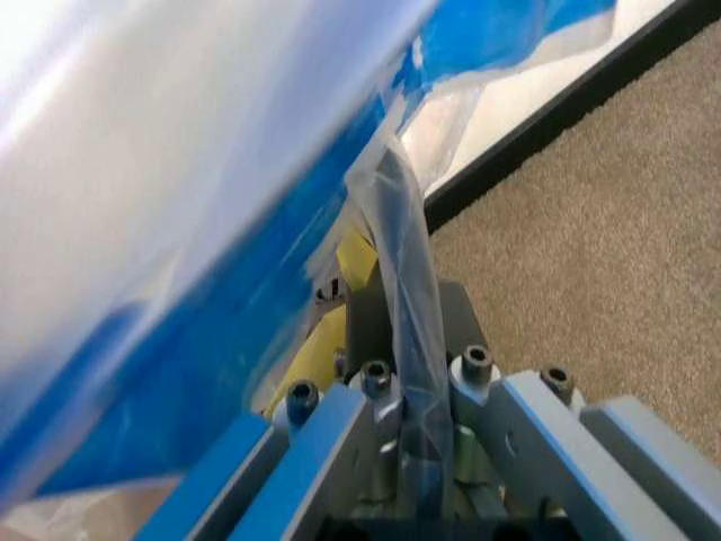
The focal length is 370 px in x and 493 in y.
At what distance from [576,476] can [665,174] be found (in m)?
0.477

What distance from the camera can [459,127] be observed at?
0.450 m

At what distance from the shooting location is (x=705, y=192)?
1.245 ft

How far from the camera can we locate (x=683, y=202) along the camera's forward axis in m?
0.387

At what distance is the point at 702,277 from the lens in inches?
13.99

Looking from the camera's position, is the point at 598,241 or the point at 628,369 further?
the point at 598,241

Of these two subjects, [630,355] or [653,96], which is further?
[653,96]

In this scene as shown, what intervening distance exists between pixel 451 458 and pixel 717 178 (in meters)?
0.470

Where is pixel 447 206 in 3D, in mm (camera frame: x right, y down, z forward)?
(128, -71, 516)

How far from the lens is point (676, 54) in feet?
1.466

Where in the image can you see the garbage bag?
(192, 227)

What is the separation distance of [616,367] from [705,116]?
0.805ft

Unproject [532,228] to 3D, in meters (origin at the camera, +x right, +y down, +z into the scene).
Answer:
(0.224, -0.044, 0.465)

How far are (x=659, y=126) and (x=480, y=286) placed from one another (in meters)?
0.249

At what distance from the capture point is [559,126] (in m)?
0.480

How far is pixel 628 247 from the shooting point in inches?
15.75

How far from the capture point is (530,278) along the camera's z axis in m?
0.444

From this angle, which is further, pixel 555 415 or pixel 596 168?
pixel 596 168
